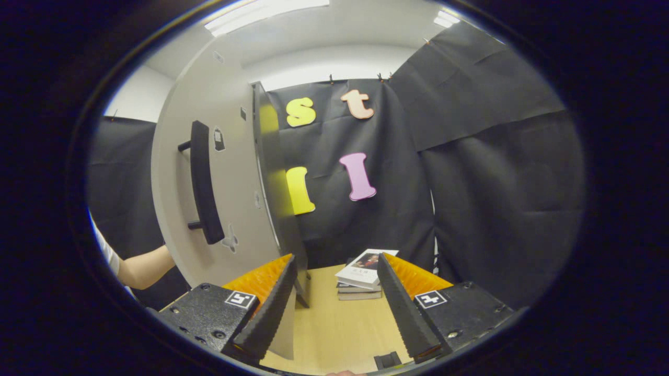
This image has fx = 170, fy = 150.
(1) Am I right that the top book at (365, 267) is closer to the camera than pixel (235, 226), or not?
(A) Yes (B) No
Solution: (B)
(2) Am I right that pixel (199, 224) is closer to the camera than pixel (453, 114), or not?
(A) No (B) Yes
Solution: (B)
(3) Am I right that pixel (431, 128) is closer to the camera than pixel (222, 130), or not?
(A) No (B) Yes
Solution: (A)
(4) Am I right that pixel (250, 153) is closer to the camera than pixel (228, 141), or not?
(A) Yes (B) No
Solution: (B)
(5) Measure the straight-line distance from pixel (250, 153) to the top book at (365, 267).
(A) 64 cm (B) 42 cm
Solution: (A)
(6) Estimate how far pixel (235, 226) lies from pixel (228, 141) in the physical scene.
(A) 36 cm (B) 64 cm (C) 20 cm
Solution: (C)
